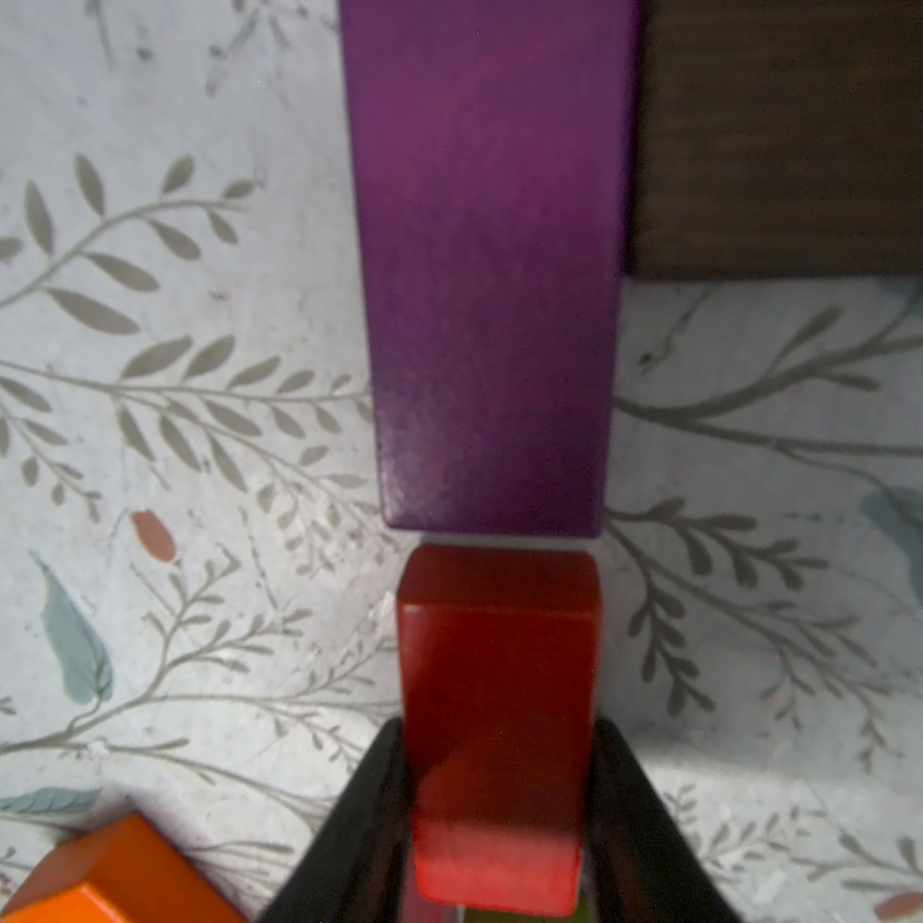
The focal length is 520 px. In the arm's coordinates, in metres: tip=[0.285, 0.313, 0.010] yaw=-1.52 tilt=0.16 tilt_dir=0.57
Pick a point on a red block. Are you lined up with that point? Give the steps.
Red block: pixel (498, 610)
Spot straight below the gripper: (509, 747)
Offset right in the image: about 0.000 m
Offset up in the image: about 0.036 m
Image right, in the arm's axes = (cos(yaw), sin(yaw)) = (cos(-1.52), sin(-1.52)) = (0.051, -0.999)
Image up, in the arm's axes = (-sin(yaw), cos(yaw)) = (0.999, 0.051)
Move = offset right * image right + offset up * image up = 0.000 * (0.051, -0.999) + 0.036 * (0.999, 0.051) = (0.036, 0.002) m
Goal = tip + move = (0.285, 0.313) + (0.036, 0.002) = (0.321, 0.315) m
Length of the move = sqrt(0.036^2 + 0.002^2) = 0.036 m
Lined up (within 0.02 m)? 0.036 >= 0.02, so no
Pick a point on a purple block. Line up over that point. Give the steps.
Purple block: pixel (488, 88)
Spot straight below the gripper: (509, 747)
Offset right in the image: about -0.001 m
Offset up in the image: about 0.093 m
Image right, in the arm's axes = (cos(yaw), sin(yaw)) = (cos(-1.52), sin(-1.52)) = (0.051, -0.999)
Image up, in the arm's axes = (-sin(yaw), cos(yaw)) = (0.999, 0.051)
Move = offset right * image right + offset up * image up = -0.001 * (0.051, -0.999) + 0.093 * (0.999, 0.051) = (0.093, 0.006) m
Goal = tip + move = (0.285, 0.313) + (0.093, 0.006) = (0.378, 0.319) m
Length of the move = sqrt(0.093^2 + 0.006^2) = 0.093 m
Lined up before moving (within 0.02 m)? 0.093 >= 0.02, so no
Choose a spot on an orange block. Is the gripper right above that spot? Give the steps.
Orange block: pixel (119, 876)
Spot straight below the gripper: (509, 747)
Offset right in the image: about -0.078 m
Offset up in the image: about -0.032 m
Image right, in the arm's axes = (cos(yaw), sin(yaw)) = (cos(-1.52), sin(-1.52)) = (0.051, -0.999)
Image up, in the arm's axes = (-sin(yaw), cos(yaw)) = (0.999, 0.051)
Move = offset right * image right + offset up * image up = -0.078 * (0.051, -0.999) + (-0.032) * (0.999, 0.051) = (-0.036, 0.076) m
Goal = tip + move = (0.285, 0.313) + (-0.036, 0.076) = (0.249, 0.389) m
Length of the move = sqrt((-0.036)^2 + 0.076^2) = 0.084 m
Lined up (within 0.02 m)? 0.084 >= 0.02, so no
